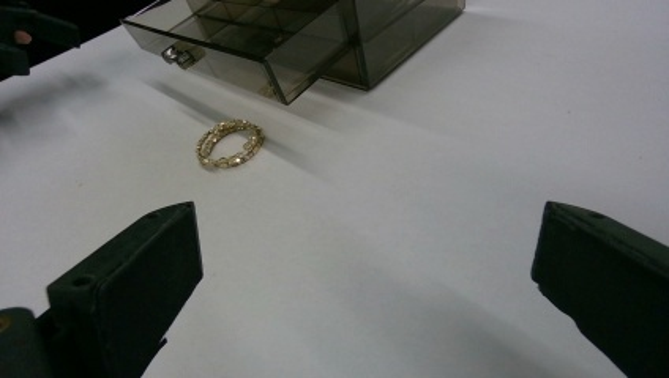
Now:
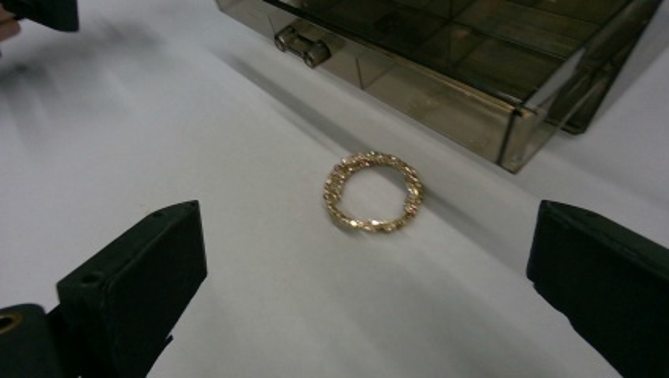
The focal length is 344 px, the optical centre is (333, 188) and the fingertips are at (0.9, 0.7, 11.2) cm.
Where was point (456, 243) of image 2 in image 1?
[277, 164]
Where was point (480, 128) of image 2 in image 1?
[261, 80]
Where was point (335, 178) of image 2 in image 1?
[205, 139]
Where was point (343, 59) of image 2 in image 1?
[202, 60]
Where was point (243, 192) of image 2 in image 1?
[148, 162]
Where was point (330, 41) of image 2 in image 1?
[193, 50]
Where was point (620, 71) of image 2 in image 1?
[362, 41]
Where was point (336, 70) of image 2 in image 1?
[200, 68]
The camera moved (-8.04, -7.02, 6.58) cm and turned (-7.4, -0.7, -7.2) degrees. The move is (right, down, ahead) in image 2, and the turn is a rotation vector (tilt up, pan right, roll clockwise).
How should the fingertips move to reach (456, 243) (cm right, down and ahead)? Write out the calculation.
In image 1: (277, 164)
Lens distortion: small
Without the rotation = (277, 164) rotated by (7.4, 0.7, 7.2) degrees = (287, 112)
Shift in x = 287 − 456 = -169 px
Pixels from centre = 287 − 333 = -46 px
Depth = (focal length × move right − pixels from centre × move ahead) ÷ shift = (344 × (-8.04) − (-46) × 6.58) ÷ (-169) = (-2765.76 − (-302.68)) ÷ (-169) = -2463.08 ÷ (-169) = 14.6 cm
Right of the camera = (x − centre x) × depth ÷ focal length = (456 − 333) × 14.6 ÷ 344 = 5.2 cm
Down from the camera = (y − centre y) × depth ÷ focal length = (243 − 188) × 14.6 ÷ 344 = 2.3 cm
Offset = (right, down, depth) − fingertips = (5.2, 2.3, 14.6) − (0.9, 0.7, 11.2) = (4.3, 1.6, 3.4) cm
Between the fingers? no
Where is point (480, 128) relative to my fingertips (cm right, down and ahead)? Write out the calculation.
In image 1: (261, 80)
Lens distortion: small
Without the rotation = (261, 80) rotated by (7.4, 0.7, 7.2) degrees = (279, 21)
Shift in x = 279 − 480 = -201 px
Pixels from centre = 279 − 333 = -54 px
Depth = (focal length × move right − pixels from centre × move ahead) ÷ shift = (344 × (-8.04) − (-54) × 6.58) ÷ (-201) = (-2765.76 − (-355.32)) ÷ (-201) = -2410.44 ÷ (-201) = 12.0 cm
Right of the camera = (x − centre x) × depth ÷ focal length = (480 − 333) × 12.0 ÷ 344 = 5.1 cm
Down from the camera = (y − centre y) × depth ÷ focal length = (128 − 188) × 12.0 ÷ 344 = -2.1 cm
Offset = (right, down, depth) − fingertips = (5.1, -2.1, 12.0) − (0.9, 0.7, 11.2) = (4.2, -2.8, 0.8) cm
Between the fingers? no
